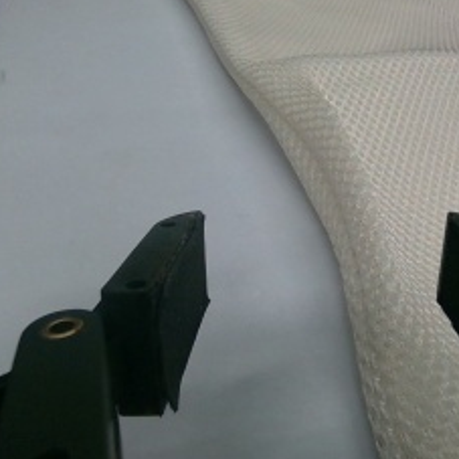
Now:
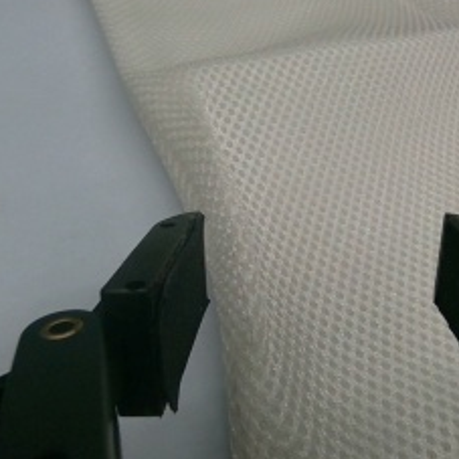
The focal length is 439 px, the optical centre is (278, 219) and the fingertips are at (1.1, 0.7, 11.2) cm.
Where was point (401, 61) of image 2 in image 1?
out of view
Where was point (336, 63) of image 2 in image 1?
[429, 70]
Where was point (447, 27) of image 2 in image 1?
out of view
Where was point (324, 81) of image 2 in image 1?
[414, 85]
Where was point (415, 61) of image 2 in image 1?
out of view
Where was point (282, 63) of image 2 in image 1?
[383, 64]
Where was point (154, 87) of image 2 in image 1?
[273, 71]
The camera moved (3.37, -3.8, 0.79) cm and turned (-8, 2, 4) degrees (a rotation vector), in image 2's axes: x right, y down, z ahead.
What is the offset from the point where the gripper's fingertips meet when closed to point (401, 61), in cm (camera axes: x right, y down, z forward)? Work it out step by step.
In image 1: out of view, so can't triangulate
Depth by eye ≈ 21.6 cm
Right of the camera = (x - centre x) × depth / focal length = (401 - 278) × 21.6 / 439 = 6.1 cm
Down from the camera = (y - centre y) × depth / focal length = (61 - 219) × 21.6 / 439 = -7.8 cm
Offset = (right, down, depth) - fingertips = (6.1, -7.8, 21.6) - (1.1, 0.7, 11.2) = (5.0, -8.5, 10.4) cm
Between the fingers? no
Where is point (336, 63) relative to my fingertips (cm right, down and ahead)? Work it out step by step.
In image 1: (429, 70)
Lens distortion: small
With the camera's turn undone = (429, 70) rotated by (8, -2, -4) degrees = (407, -10)
Parallax in y = -10 - 63 = -73 px
Pixels from centre = -10 - 219 = -229 px
Depth = (focal length × move down - pixels from centre × move ahead) / parallax = (439 × (-3.8) - (-229) × 0.79) / (-73) = (-1668.2 - (-180.91)) / (-73) = -1487.29 / (-73) = 20.4 cm
Right of the camera = (x - centre x) × depth / focal length = (336 - 278) × 20.4 / 439 = 2.7 cm
Down from the camera = (y - centre y) × depth / focal length = (63 - 219) × 20.4 / 439 = -7.2 cm
Offset = (right, down, depth) - fingertips = (2.7, -7.2, 20.4) - (1.1, 0.7, 11.2) = (1.6, -7.9, 9.2) cm
Between the fingers? no
